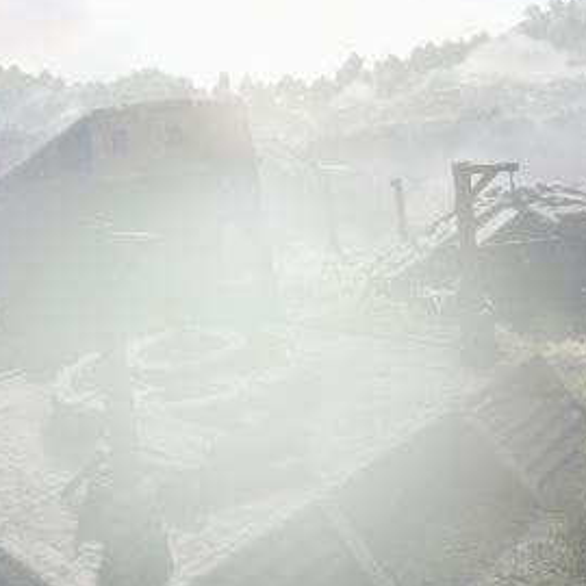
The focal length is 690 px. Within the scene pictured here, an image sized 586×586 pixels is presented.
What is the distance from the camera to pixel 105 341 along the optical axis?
381 inches

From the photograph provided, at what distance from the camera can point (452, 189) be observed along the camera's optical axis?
65.1 m

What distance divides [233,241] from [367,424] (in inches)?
1506

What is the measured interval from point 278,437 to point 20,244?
81.1ft

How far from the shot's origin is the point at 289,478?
12.7 m

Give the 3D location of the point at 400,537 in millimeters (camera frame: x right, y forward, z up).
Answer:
(1864, 13648, -4183)

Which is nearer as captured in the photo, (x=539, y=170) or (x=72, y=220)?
(x=72, y=220)

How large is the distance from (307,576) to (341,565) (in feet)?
1.93

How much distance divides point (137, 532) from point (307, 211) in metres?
56.1

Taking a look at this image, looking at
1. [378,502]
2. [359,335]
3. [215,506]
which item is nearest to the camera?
[215,506]

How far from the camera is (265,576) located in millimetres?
10724

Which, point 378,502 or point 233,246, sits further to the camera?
point 233,246

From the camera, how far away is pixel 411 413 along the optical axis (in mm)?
14972

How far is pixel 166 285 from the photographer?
32149mm

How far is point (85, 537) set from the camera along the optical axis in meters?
11.4

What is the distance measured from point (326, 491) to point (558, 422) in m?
7.00

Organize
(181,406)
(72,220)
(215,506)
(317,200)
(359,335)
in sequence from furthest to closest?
(317,200) > (72,220) > (359,335) > (181,406) > (215,506)

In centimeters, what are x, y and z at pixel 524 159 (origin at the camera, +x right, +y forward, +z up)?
(2469, 7476, 1472)

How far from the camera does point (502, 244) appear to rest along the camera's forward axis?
86.7 feet

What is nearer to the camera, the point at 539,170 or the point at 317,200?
the point at 317,200

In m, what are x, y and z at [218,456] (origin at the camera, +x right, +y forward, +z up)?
(-1.34, 12.80, -2.72)

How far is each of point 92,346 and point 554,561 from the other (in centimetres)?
1308

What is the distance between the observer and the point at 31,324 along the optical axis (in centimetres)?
3281
